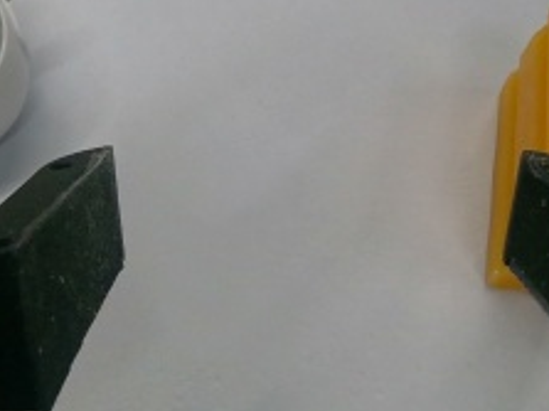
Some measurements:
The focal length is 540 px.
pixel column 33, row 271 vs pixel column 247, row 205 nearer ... pixel column 33, row 271
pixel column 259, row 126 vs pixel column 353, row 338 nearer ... pixel column 353, row 338
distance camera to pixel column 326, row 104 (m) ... 0.267
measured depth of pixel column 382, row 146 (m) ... 0.256
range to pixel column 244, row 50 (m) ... 0.283
